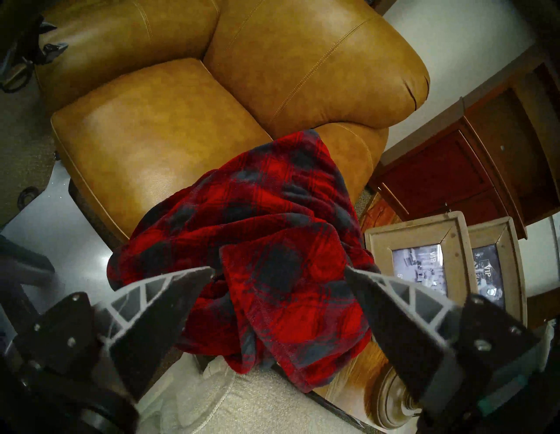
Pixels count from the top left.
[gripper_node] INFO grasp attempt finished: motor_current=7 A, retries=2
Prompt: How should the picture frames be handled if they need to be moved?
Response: Hold each one firmly by its frame and move it slowly, keeping pressure off the picture area.

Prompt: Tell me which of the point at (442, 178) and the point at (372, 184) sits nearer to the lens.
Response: the point at (442, 178)

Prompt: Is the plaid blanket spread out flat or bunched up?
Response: It is bunched up in loose folds.

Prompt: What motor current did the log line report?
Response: 7 A

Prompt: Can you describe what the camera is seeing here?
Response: A red and dark plaid blanket is between the two jaws of a gripper, in front of a tan leather seat. To the right are two framed pictures, with reddish-brown wooden furniture behind them. The view is tilted, and a pale wall shows at the upper right.

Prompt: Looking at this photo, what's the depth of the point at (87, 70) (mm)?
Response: 442 mm

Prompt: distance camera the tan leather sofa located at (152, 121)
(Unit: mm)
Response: 536 mm

